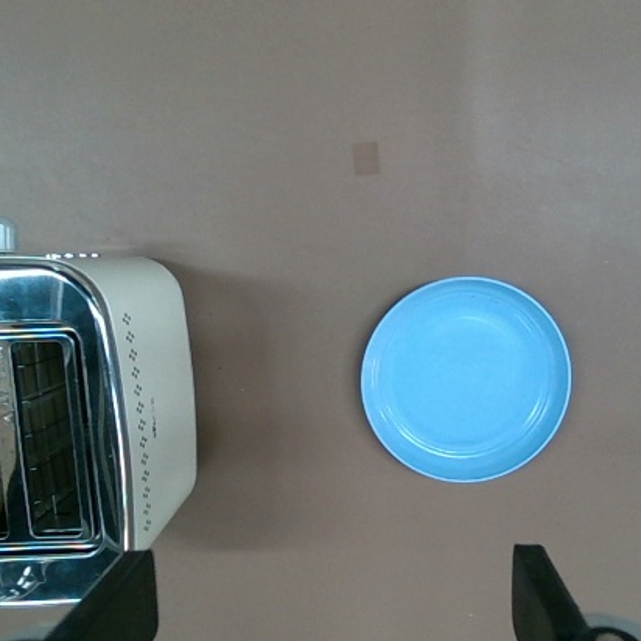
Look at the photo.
Q1. To grab the plate seen at 467,369, should the gripper move toward the left or right side of the image?
A1. right

Q2. If I crop the image to keep only what lies left of the gripper, will the toaster seen at 80,335 still be in the crop?
A2. yes

